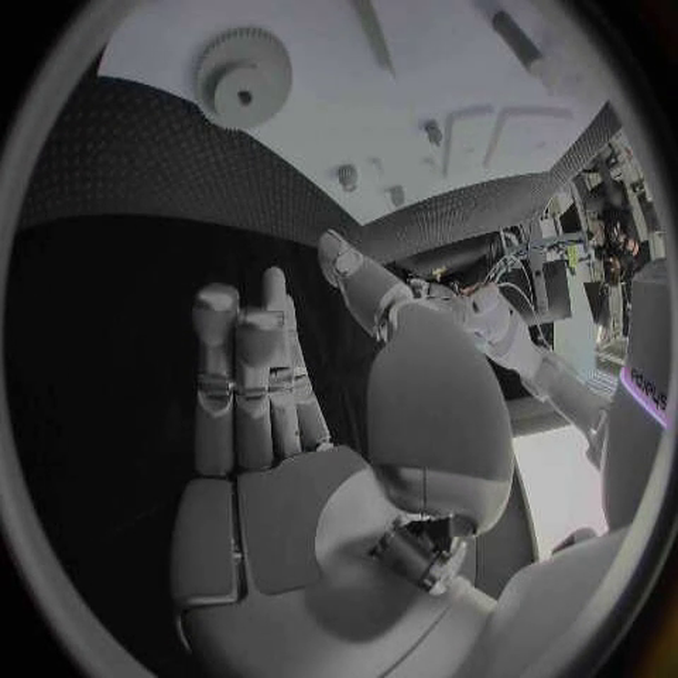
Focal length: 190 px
The scene depth at the surface at 492,238 is 960 mm.
In this photo, of the surface at 401,153 and the surface at 345,408, the one closer to the camera is the surface at 401,153.
The distance from the surface at 492,238 to the surface at 270,156 is 1454 mm.
